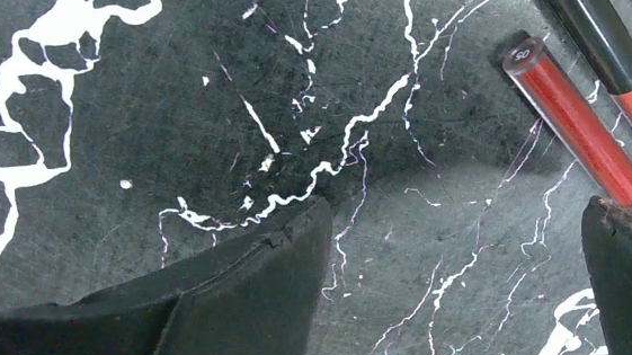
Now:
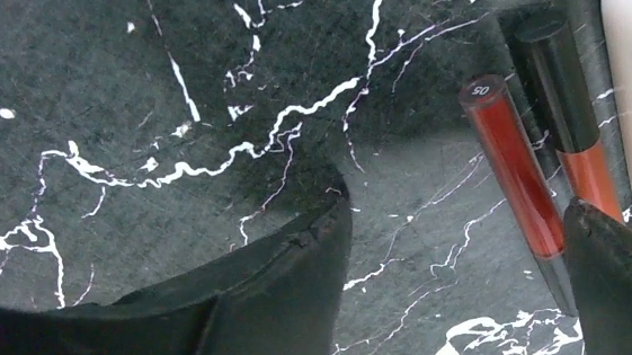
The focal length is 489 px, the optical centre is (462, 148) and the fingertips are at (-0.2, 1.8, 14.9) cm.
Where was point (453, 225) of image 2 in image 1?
[531, 199]
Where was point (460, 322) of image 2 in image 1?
[564, 299]
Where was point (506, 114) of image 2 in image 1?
[551, 72]
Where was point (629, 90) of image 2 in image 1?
out of view
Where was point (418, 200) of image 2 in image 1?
[492, 181]
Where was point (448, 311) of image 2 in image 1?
[550, 290]
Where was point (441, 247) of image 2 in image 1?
[525, 224]
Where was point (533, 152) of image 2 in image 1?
[589, 106]
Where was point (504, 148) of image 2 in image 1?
[559, 107]
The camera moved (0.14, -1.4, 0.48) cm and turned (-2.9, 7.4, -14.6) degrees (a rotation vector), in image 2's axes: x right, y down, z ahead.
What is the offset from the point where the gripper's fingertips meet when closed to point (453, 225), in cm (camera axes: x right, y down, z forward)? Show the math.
Match in image 1: (531, 199)
Lens distortion: small
Corrected for the turn = (531, 199) rotated by (2.9, -7.4, 14.6) degrees = (456, 182)
Parallax in y = 182 - 225 = -43 px
Pixels from centre = 182 - 148 = 34 px
Depth = (focal length * move down - pixels from centre * move ahead) / parallax = (489 * (-1.4) - 34 * 0.48) / (-43) = (-684.6 - 16.32) / (-43) = -700.92 / (-43) = 16.3 cm
Right of the camera = (x - centre x) * depth / focal length = (453 - 462) * 16.3 / 489 = -0.3 cm
Down from the camera = (y - centre y) * depth / focal length = (225 - 148) * 16.3 / 489 = 2.6 cm
From the fingertips = (right, down, depth) - fingertips = (-0.3, 2.6, 16.3) - (-0.2, 1.8, 14.9) = (-0.1, 0.8, 1.4) cm
Is that point where the fingertips would close? maybe
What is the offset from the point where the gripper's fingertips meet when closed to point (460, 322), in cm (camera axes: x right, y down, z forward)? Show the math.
Match in image 1: (564, 299)
Lens distortion: small
Corrected for the turn = (564, 299) rotated by (2.9, -7.4, 14.6) degrees = (462, 283)
Parallax in y = 283 - 322 = -39 px
Pixels from centre = 283 - 148 = 135 px
Depth = (focal length * move down - pixels from centre * move ahead) / parallax = (489 * (-1.4) - 135 * 0.48) / (-39) = (-684.6 - 64.8) / (-39) = -749.4 / (-39) = 19.2 cm
Right of the camera = (x - centre x) * depth / focal length = (460 - 462) * 19.2 / 489 = -0.1 cm
Down from the camera = (y - centre y) * depth / focal length = (322 - 148) * 19.2 / 489 = 6.8 cm
From the fingertips = (right, down, depth) - fingertips = (-0.1, 6.8, 19.2) - (-0.2, 1.8, 14.9) = (0.1, 5.0, 4.3) cm
Is that point where the fingertips would close? no
